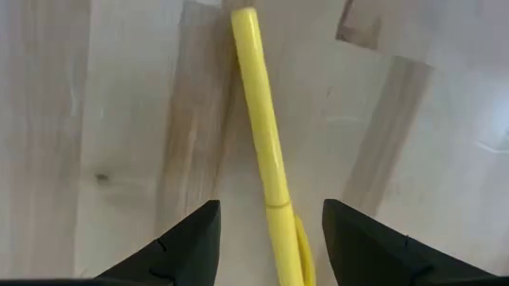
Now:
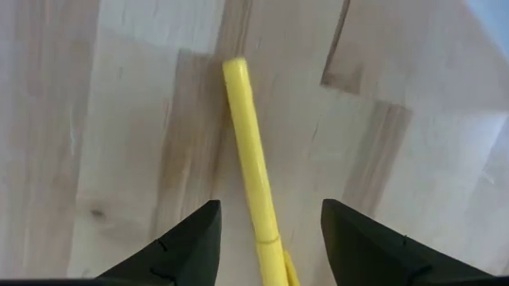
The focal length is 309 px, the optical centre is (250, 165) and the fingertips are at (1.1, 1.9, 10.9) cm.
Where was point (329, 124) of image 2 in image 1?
[344, 82]
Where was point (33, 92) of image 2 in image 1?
[31, 47]
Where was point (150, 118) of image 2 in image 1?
[154, 77]
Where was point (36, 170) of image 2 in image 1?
[36, 134]
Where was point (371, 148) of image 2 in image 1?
[388, 109]
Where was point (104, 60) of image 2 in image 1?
[103, 14]
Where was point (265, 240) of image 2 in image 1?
[276, 204]
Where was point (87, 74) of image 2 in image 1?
[86, 29]
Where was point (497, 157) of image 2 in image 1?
out of view
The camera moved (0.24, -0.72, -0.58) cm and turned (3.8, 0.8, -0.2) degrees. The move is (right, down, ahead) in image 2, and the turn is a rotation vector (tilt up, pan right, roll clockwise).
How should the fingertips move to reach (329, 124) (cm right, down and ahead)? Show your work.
Same point in image 1: (344, 82)
Lens distortion: small
With the camera's turn undone = (344, 82) rotated by (-3.8, -0.8, 0.2) degrees = (338, 104)
Disparity in y = 104 - 124 = -20 px
Pixels from centre = 104 - 165 = -61 px
Depth = (focal length * move down - pixels from centre * move ahead) / disparity = (309 * (-0.72) - (-61) * (-0.58)) / (-20) = (-222.48 - 35.38) / (-20) = -257.86 / (-20) = 12.9 cm
Right of the camera = (x - centre x) * depth / focal length = (329 - 250) * 12.9 / 309 = 3.3 cm
Down from the camera = (y - centre y) * depth / focal length = (124 - 165) * 12.9 / 309 = -1.7 cm
Offset = (right, down, depth) - fingertips = (3.3, -1.7, 12.9) - (1.1, 1.9, 10.9) = (2.2, -3.6, 2.0) cm
Would closing now pinch that exact spot? no
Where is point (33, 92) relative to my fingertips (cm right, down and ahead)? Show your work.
Same point in image 1: (31, 47)
Lens distortion: small
With the camera's turn undone = (31, 47) rotated by (-3.8, -0.8, 0.2) degrees = (30, 68)
Disparity in y = 68 - 92 = -24 px
Pixels from centre = 68 - 165 = -97 px
Depth = (focal length * move down - pixels from centre * move ahead) / disparity = (309 * (-0.72) - (-97) * (-0.58)) / (-24) = (-222.48 - 56.26) / (-24) = -278.74 / (-24) = 11.6 cm
Right of the camera ~ -8.3 cm
Down from the camera ~ -2.8 cm
Offset = (right, down, depth) - fingertips = (-8.3, -2.8, 11.6) - (1.1, 1.9, 10.9) = (-9.4, -4.7, 0.7) cm
Would closing now pinch that exact spot? no
